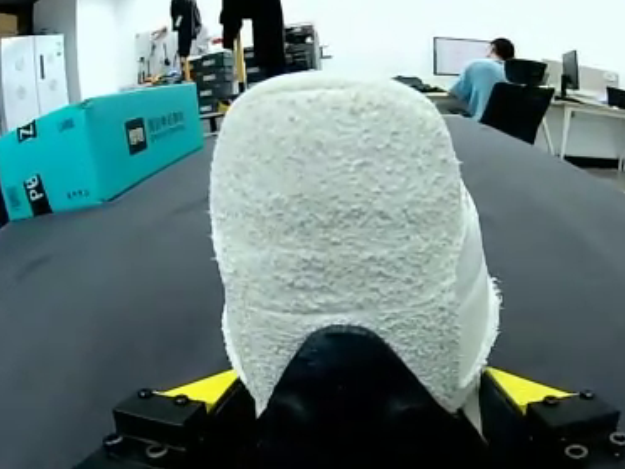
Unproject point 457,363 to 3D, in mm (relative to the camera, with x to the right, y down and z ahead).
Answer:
(36, 33, 81)

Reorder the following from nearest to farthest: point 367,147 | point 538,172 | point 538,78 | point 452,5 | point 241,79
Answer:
point 367,147 → point 538,172 → point 538,78 → point 241,79 → point 452,5

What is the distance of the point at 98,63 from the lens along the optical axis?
9.544 ft

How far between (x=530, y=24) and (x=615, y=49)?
114.2 centimetres

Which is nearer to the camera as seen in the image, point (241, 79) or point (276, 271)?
point (276, 271)

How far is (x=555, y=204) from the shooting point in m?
0.283

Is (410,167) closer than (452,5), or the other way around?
(410,167)

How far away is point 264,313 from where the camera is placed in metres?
0.083

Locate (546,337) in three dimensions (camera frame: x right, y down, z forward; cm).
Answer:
(11.1, 5.0, 13.9)

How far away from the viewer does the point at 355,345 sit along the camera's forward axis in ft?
0.240

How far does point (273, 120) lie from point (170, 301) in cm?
17.3

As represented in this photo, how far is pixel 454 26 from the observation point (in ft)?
8.626

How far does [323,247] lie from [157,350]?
0.457ft

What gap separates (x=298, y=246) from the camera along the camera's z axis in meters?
0.078

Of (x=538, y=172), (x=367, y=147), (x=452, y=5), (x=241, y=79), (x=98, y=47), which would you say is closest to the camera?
(x=367, y=147)

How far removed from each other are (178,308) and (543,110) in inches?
91.27

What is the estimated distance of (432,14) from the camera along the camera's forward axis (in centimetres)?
262.0

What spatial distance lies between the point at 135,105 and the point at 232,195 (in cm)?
57.4

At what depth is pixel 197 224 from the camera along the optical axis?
0.330 m

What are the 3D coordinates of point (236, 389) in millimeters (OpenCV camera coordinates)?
(-23, 43, 92)

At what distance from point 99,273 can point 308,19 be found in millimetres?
3193

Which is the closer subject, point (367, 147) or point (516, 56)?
point (367, 147)

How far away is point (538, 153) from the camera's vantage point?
47.8 cm
